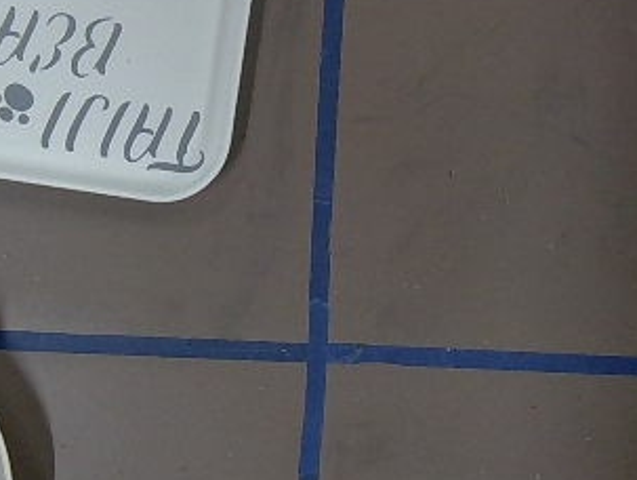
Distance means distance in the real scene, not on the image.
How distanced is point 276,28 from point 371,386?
185mm

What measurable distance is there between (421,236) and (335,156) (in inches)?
2.33

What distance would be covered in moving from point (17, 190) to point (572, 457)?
310 mm

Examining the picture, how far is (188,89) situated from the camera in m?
0.480

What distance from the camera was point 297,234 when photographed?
488 mm

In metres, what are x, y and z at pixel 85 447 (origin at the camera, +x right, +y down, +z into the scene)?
(-0.116, 0.103, 0.485)

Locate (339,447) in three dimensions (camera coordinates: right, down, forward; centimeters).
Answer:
(1.1, 10.4, 49.4)

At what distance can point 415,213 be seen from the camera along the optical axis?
492 millimetres

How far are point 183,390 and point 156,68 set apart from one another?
160 mm

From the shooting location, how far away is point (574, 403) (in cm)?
50.2

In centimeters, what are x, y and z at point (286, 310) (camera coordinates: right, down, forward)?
(-1.6, 3.5, 48.9)

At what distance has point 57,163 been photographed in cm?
47.6

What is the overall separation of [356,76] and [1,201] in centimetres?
18.5

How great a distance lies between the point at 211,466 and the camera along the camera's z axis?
0.489 meters

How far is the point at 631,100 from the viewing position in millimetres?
498

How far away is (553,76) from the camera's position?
1.622ft

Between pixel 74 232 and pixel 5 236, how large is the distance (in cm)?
3.4

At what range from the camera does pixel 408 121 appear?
49.0cm
